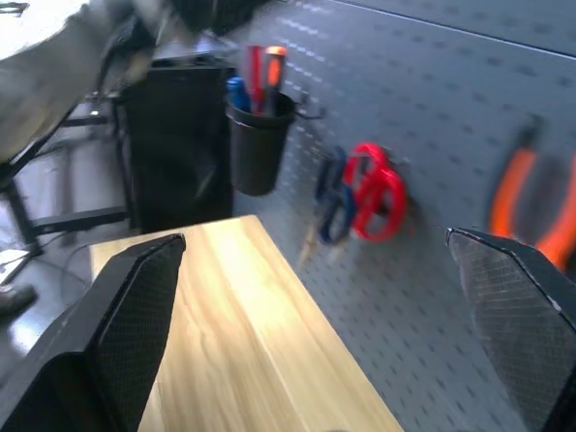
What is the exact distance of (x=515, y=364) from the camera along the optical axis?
0.078 m

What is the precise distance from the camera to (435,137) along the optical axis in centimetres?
29.9

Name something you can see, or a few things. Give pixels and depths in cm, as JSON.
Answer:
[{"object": "blue screwdriver", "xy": [237, 93], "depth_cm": 42.7}, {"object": "black cup", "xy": [257, 144], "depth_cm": 42.5}]

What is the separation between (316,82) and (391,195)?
0.185m

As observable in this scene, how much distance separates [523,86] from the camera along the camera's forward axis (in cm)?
23.3

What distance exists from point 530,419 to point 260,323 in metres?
0.441

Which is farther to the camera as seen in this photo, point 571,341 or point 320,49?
point 320,49

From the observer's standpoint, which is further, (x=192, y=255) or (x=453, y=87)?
(x=192, y=255)

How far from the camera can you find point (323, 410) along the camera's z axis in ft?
1.323

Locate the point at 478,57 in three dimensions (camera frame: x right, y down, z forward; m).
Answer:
(0.129, -0.107, 0.256)

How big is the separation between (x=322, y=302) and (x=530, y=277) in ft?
1.485

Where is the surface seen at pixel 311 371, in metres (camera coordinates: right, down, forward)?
(0.027, 0.180, 0.441)

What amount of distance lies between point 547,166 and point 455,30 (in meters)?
0.115

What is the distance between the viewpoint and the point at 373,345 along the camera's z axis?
1.389ft

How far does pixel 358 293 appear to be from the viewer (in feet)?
1.420

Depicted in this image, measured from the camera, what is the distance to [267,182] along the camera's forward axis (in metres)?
0.460

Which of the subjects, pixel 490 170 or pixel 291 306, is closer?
pixel 490 170

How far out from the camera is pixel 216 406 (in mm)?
395
